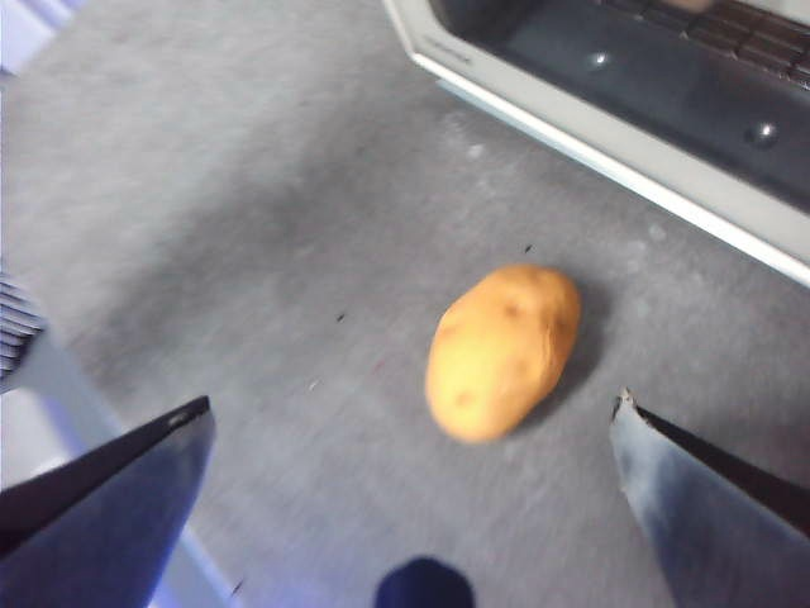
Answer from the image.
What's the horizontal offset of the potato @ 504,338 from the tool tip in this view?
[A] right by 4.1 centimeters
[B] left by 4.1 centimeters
[A] right by 4.1 centimeters
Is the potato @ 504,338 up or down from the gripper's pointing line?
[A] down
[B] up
[A] down
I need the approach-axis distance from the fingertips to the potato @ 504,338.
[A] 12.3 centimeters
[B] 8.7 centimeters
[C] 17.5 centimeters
[A] 12.3 centimeters
